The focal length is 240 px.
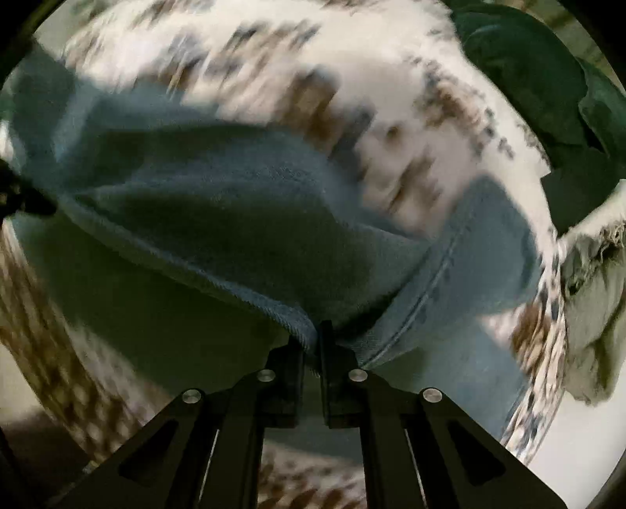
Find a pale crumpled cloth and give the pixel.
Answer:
(595,298)

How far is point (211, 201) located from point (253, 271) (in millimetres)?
50

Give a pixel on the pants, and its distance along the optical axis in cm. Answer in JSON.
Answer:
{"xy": [219, 219], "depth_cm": 13.2}

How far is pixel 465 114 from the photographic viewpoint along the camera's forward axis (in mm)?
204

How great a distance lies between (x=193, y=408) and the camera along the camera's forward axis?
5.8 cm

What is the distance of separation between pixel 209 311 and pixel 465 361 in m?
0.217

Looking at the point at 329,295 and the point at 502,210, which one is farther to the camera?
the point at 502,210

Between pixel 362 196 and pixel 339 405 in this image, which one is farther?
pixel 362 196

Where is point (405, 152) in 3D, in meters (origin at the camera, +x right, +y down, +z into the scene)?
(0.080, -0.101, 0.181)

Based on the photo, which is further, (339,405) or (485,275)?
(485,275)

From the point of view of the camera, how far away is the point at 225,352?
14.6 centimetres

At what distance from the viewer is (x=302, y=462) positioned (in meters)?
0.146

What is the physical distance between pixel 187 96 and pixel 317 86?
12.5cm

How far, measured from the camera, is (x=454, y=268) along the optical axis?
17.1cm

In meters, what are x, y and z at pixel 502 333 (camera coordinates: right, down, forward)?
(0.195, 0.068, 0.182)

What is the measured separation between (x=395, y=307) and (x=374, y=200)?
80mm

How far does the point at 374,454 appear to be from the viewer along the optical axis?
4.4cm

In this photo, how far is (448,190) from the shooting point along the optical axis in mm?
184

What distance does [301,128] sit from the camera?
6.63 inches
